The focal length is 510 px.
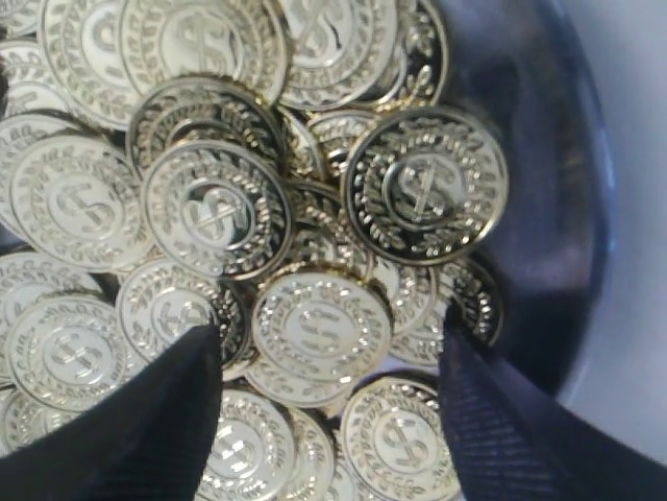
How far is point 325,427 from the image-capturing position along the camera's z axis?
0.434 feet

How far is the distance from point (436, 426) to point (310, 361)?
3.4 cm

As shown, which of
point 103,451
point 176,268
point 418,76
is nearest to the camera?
point 103,451

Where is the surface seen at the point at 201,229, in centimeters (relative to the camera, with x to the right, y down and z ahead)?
(-2.9, 0.0, 11.4)

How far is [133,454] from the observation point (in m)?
0.07

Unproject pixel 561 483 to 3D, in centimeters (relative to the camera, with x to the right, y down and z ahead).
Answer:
(2.8, 3.2, 6.4)

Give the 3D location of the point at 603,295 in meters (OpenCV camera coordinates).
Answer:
(0.060, 0.015, 0.114)

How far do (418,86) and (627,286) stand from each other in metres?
0.06

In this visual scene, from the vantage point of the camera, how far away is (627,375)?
4.85 inches

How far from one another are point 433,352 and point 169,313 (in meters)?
0.07

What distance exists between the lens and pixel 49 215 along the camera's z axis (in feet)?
0.40

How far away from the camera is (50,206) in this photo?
0.397 ft

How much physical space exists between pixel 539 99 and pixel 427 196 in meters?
0.03

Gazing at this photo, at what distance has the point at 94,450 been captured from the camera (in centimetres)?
6.8

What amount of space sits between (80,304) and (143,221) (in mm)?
32

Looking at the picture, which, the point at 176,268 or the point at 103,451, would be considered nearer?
the point at 103,451

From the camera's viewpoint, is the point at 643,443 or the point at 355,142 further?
the point at 643,443

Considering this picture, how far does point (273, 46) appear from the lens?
4.02 inches

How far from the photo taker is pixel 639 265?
11.2cm

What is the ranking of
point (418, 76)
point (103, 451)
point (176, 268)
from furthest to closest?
point (176, 268) > point (418, 76) > point (103, 451)

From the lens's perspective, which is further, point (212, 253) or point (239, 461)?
point (239, 461)

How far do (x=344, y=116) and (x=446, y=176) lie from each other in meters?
0.02

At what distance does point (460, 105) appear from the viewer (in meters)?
0.10
